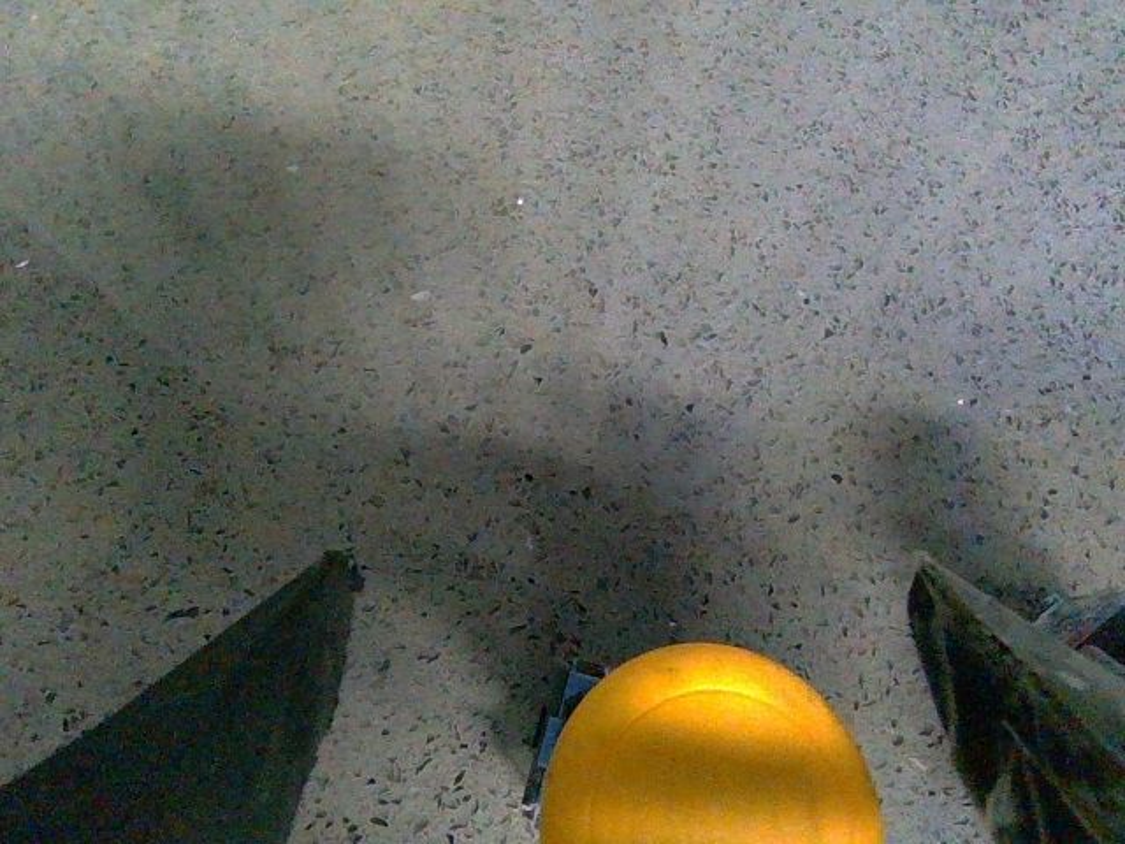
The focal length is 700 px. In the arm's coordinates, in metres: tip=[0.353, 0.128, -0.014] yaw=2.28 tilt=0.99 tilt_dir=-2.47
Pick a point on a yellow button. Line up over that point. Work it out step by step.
Yellow button: at (709, 749)
Where the gripper would land: (584, 647)
Offset right in the image ≈ 0.005 m
Offset up in the image ≈ -0.023 m
Image right, in the arm's axes = (cos(yaw), sin(yaw)) = (cos(2.28), sin(2.28)) = (-0.651, 0.759)
Image up, in the arm's axes = (-sin(yaw), cos(yaw)) = (-0.759, -0.651)
Move = offset right * image right + offset up * image up = 0.005 * (-0.651, 0.759) + (-0.023) * (-0.759, -0.651) = (0.014, 0.019) m
Goal = tip + move = (0.353, 0.128) + (0.014, 0.019) = (0.367, 0.147) m
Distance to move = sqrt(0.014^2 + 0.019^2) = 0.024 m
Already lined up (within 0.02 m)? 0.024 >= 0.02, so no
